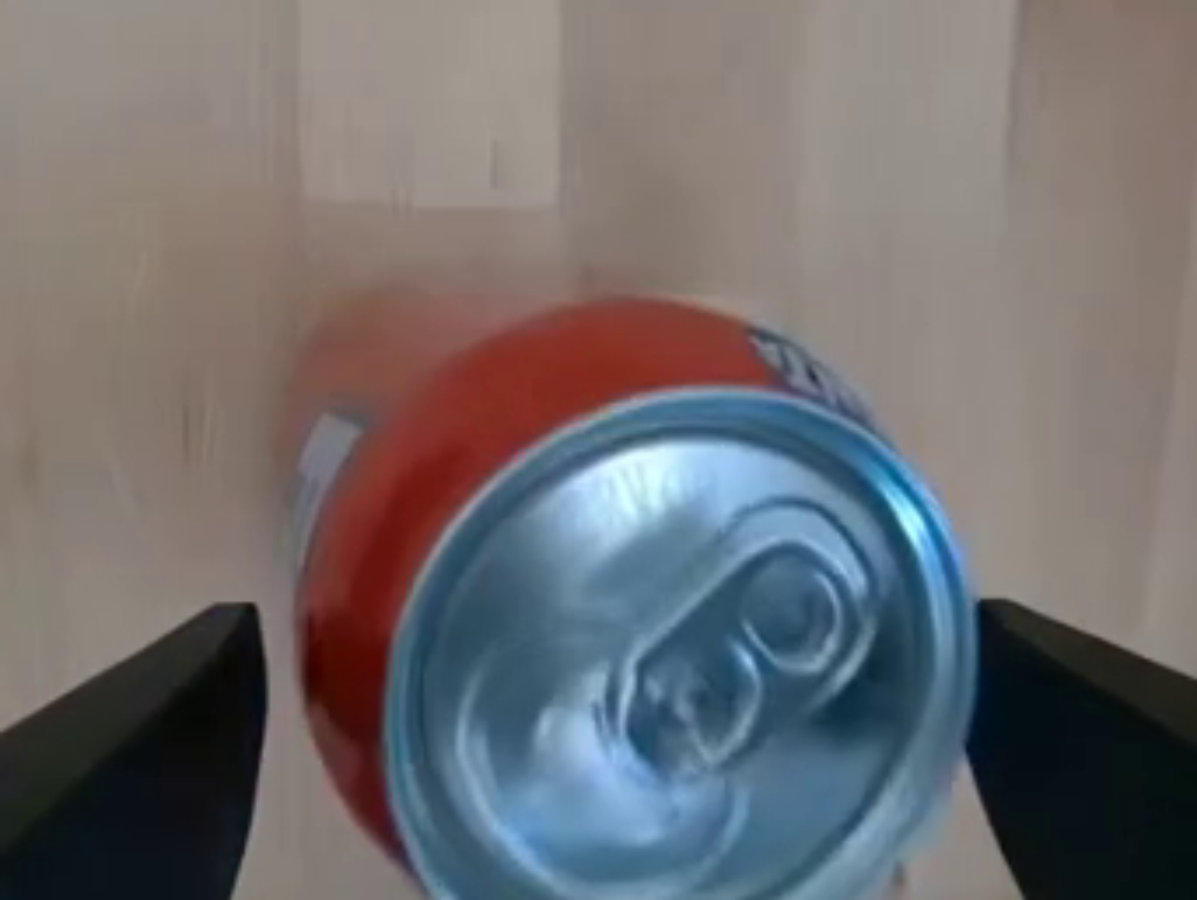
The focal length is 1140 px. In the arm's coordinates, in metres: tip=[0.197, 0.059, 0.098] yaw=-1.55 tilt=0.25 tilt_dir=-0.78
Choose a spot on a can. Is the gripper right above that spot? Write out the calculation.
Can: pixel (624, 649)
Spot straight below the gripper: (599, 668)
Error right in the image: about -0.007 m, after correcting for the viewing angle (in raw pixels, the point is right of the landing spot)
Error up in the image: about 0.011 m
Image right, in the arm's axes = (cos(yaw), sin(yaw)) = (cos(-1.55), sin(-1.55)) = (0.021, -1.000)
Image up, in the arm's axes = (-sin(yaw), cos(yaw)) = (1.000, 0.021)
Move = error right * image right + error up * image up = -0.007 * (0.021, -1.000) + 0.011 * (1.000, 0.021) = (0.011, 0.007) m
Goal = tip + move = (0.197, 0.059) + (0.011, 0.007) = (0.208, 0.066) m
Length of the move = sqrt(0.011^2 + 0.007^2) = 0.013 m
Lined up (within 0.02 m)? 0.013 < 0.02, so yes
